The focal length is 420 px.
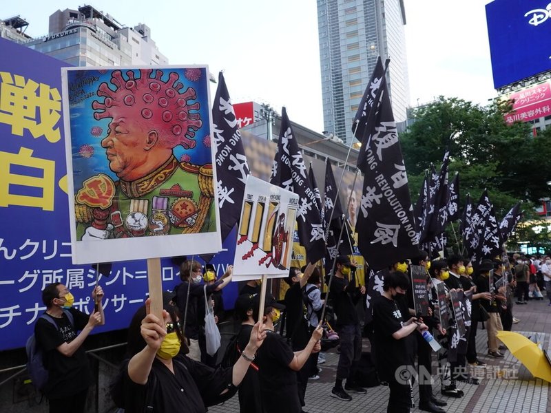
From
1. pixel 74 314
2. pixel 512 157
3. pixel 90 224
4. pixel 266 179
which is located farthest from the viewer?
pixel 512 157

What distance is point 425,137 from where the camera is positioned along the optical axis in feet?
83.0

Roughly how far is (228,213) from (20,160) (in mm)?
2593

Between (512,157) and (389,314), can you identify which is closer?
(389,314)

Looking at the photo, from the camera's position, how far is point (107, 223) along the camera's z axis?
7.30 ft

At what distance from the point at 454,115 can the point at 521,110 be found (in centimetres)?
1679

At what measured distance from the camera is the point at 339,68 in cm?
7488

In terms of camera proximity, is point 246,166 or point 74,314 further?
point 246,166

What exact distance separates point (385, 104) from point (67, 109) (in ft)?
12.7

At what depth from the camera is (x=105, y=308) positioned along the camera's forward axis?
227 inches

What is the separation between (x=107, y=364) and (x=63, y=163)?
114 inches

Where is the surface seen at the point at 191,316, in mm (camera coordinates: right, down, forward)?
(-1129, 1482, 5707)

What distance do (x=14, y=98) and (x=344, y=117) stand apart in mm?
68732

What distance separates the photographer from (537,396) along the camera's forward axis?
6.30 metres

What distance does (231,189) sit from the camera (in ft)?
19.4

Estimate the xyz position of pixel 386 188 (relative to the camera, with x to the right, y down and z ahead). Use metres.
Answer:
(1.28, -0.21, 4.91)

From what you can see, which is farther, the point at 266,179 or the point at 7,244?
the point at 266,179

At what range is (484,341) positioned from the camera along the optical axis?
10.6m

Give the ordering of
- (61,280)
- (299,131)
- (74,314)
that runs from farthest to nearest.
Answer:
1. (299,131)
2. (61,280)
3. (74,314)

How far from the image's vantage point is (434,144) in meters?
24.4

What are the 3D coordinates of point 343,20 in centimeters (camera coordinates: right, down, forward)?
(1261, -3464, 7869)

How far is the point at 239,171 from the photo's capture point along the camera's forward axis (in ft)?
19.7

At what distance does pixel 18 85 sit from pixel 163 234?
4.19 metres
